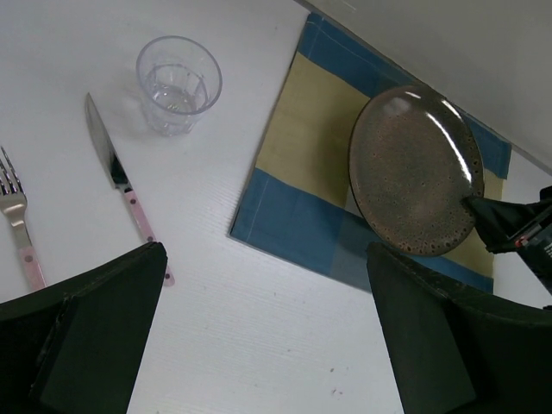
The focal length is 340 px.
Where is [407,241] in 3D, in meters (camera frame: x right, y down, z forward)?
(0.187, 0.043, 0.487)

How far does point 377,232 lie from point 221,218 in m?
0.213

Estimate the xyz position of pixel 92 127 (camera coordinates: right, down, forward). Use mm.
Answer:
(-207, -94, 373)

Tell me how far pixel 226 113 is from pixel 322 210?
182mm

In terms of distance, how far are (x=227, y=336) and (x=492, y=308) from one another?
365mm

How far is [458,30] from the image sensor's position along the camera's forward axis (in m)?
0.495

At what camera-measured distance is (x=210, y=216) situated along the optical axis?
1.348ft

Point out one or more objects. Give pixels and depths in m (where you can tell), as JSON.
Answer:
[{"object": "knife", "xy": [121, 181], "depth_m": 0.375}, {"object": "fork", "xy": [19, 220], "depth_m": 0.335}, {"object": "glass", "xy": [178, 84]}]

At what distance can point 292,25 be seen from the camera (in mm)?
497

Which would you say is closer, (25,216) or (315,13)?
(25,216)

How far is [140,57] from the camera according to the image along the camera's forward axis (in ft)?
1.043

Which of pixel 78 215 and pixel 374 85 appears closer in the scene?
pixel 78 215

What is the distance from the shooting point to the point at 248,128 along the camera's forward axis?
0.446 m

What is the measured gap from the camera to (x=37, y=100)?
0.357 m

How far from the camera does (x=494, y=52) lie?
51.0 cm

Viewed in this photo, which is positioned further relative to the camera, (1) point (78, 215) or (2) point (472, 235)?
(2) point (472, 235)

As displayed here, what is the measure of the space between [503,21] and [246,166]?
409mm

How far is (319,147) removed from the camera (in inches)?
18.97
